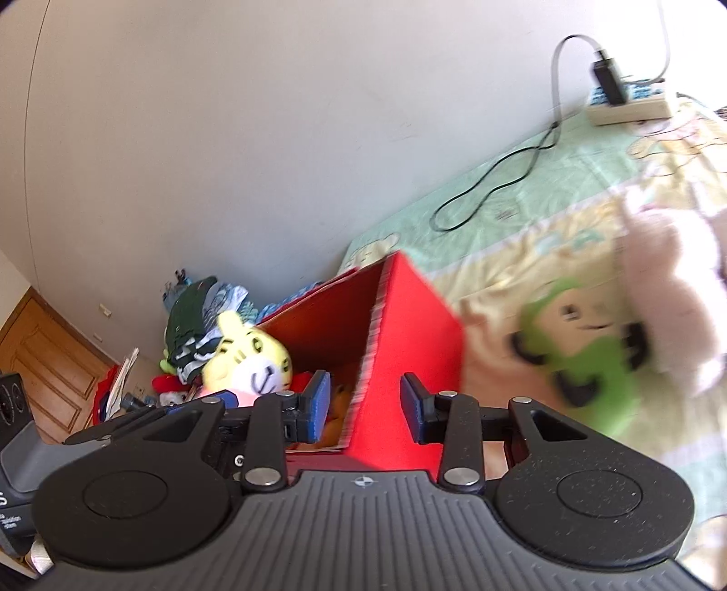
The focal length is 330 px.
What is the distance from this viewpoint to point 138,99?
58.9 cm

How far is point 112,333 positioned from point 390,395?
83.31 inches

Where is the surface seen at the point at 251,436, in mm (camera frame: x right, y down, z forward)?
(-26, 32, 70)

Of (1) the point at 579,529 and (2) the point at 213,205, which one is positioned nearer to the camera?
(1) the point at 579,529

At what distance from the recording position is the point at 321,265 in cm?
88.1

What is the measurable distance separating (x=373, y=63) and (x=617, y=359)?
0.571 metres

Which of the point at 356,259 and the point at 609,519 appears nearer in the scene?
the point at 609,519

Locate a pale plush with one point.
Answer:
[668,291]

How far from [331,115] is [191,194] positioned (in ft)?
1.489

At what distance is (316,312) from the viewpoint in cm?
39.6

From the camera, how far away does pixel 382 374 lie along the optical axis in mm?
234

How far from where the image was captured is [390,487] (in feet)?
0.177

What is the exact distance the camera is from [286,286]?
3.179ft

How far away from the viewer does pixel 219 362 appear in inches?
13.90

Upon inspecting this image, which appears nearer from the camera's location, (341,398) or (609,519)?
(609,519)

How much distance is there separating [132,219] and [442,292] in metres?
1.007

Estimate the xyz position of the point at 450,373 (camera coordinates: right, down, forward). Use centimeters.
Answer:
(8.1, 7.4, 30.9)

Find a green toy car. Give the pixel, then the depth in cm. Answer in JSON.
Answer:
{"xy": [586, 346], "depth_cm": 19.1}

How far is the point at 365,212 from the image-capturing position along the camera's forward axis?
735 millimetres
